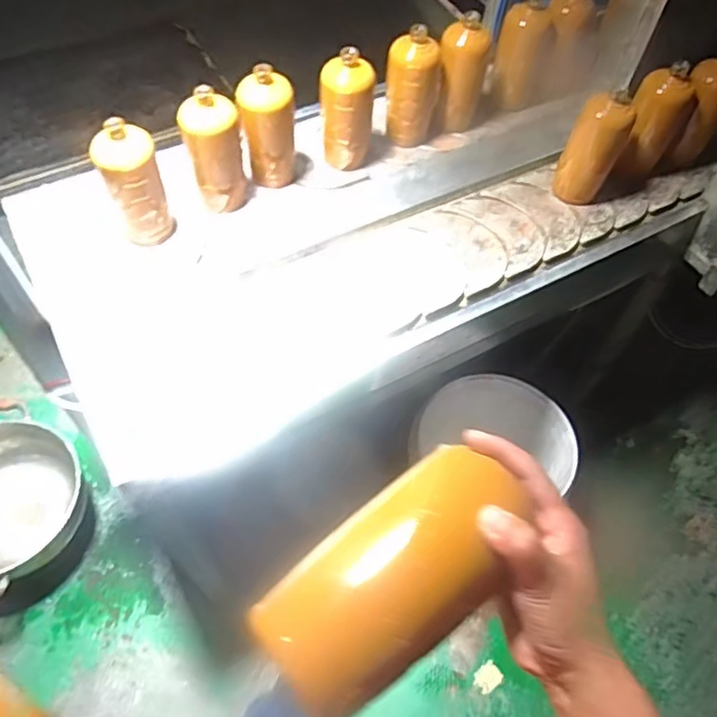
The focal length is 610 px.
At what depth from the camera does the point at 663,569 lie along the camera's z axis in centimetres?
140.9

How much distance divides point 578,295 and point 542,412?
0.816ft

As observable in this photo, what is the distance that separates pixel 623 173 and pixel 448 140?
1.026 ft

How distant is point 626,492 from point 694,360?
516mm

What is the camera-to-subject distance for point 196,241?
97.3cm

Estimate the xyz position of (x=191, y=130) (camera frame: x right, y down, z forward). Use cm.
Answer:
(-24.2, -32.9, 89.7)

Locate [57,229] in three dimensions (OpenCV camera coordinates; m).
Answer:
(-0.453, -0.193, 0.928)

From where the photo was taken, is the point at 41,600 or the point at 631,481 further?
the point at 631,481

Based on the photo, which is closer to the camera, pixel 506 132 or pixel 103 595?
pixel 506 132

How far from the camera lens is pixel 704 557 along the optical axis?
56.33 inches

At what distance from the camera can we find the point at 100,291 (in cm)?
90.8

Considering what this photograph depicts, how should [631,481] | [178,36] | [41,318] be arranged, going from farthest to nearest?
[178,36], [631,481], [41,318]

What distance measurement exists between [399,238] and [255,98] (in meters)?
0.300

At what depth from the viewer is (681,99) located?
98.0 centimetres

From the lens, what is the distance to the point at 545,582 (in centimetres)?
32.1

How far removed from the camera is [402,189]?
1040 millimetres

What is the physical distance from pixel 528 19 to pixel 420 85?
23.8 centimetres

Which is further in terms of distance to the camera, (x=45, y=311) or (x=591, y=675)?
(x=45, y=311)

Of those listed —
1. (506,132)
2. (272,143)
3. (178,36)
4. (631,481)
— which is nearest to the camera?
(272,143)

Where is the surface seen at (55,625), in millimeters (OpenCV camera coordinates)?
(-642, 565, 1278)

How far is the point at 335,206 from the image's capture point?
40.51 inches

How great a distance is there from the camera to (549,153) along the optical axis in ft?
3.709

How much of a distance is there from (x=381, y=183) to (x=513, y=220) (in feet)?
0.750
